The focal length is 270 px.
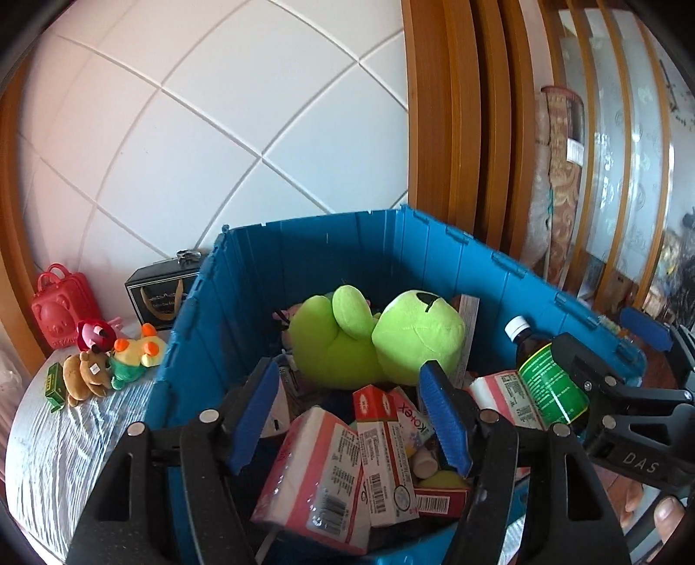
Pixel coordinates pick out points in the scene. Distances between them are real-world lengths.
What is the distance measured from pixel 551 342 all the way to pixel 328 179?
68.7 centimetres

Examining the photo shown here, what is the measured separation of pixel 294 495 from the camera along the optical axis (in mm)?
138

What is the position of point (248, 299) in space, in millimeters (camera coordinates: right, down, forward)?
(-189, 10, 492)

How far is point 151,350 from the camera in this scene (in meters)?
0.482

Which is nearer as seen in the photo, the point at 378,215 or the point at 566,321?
the point at 566,321

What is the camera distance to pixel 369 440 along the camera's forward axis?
0.202 m

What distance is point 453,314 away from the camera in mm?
235

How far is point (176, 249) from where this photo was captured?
0.688 m

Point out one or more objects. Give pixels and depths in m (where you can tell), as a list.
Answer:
- green plush toy (377, 339): 0.255 m
- red bear case (61, 309)
- black box (160, 295): 0.607 m
- pale cloth-covered table (64, 433)
- brown bear (84, 379)
- small green box (55, 386)

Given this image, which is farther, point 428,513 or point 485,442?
point 428,513

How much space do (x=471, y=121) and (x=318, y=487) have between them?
2.755 ft

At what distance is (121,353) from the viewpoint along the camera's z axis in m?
0.447

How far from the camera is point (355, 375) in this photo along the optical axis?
27.2cm

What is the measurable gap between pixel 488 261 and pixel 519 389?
0.180 m

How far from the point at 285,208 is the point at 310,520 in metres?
0.738

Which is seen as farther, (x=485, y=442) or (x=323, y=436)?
(x=323, y=436)

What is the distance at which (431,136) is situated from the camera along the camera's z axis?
0.617 metres

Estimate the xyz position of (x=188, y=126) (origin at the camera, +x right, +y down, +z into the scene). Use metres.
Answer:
(-0.434, -0.461, 0.531)
